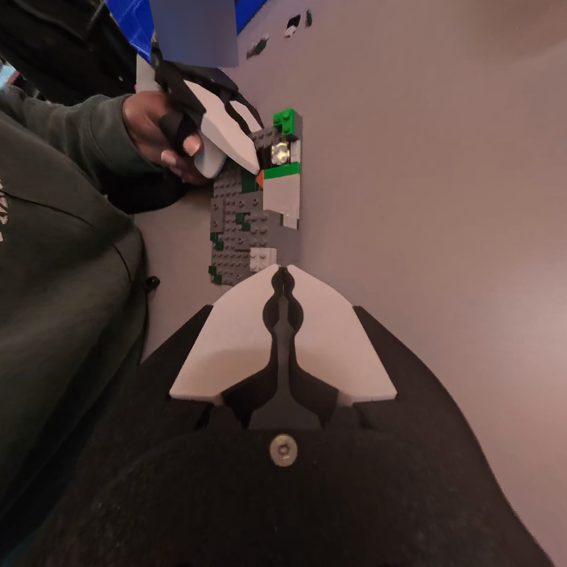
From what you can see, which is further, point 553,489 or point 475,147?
point 475,147

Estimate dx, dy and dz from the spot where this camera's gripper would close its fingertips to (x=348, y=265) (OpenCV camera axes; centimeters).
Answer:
(5.0, -0.6, 3.8)

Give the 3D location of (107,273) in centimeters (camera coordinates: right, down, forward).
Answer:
(-18.5, -1.1, 25.1)

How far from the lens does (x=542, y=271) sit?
0.13 meters

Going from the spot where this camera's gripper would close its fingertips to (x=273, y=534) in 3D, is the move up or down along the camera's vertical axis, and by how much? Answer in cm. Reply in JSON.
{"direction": "down", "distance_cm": 5.0}

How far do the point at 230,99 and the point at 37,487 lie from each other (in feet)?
1.18

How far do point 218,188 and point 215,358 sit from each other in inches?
7.29

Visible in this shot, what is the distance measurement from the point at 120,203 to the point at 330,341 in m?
0.39

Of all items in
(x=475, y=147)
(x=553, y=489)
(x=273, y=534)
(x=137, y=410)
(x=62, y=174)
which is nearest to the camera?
(x=273, y=534)

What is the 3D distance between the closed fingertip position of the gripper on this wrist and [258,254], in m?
0.04

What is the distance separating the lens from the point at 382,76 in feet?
0.73

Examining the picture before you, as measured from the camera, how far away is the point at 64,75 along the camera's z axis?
890 millimetres

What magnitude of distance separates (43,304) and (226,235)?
16.3cm

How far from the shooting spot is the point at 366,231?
0.18 m

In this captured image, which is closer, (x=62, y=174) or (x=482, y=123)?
(x=482, y=123)

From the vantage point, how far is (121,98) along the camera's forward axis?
245 millimetres

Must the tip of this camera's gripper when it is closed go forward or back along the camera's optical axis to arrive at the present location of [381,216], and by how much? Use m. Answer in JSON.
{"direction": "forward", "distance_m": 0.038}

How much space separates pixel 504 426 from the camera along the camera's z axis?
121 mm

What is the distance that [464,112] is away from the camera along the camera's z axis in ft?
0.58

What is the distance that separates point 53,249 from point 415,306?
0.30 metres

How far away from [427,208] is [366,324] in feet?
0.42

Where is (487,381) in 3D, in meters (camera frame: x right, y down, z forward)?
(0.110, 0.053, 0.129)

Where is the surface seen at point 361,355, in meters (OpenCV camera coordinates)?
(0.025, 0.023, 0.075)

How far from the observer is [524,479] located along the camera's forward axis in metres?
0.11

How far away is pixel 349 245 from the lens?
18.7 cm

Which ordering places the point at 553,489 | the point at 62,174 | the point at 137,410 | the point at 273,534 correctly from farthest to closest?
the point at 62,174 → the point at 553,489 → the point at 137,410 → the point at 273,534

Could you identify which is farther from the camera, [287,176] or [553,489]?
[287,176]
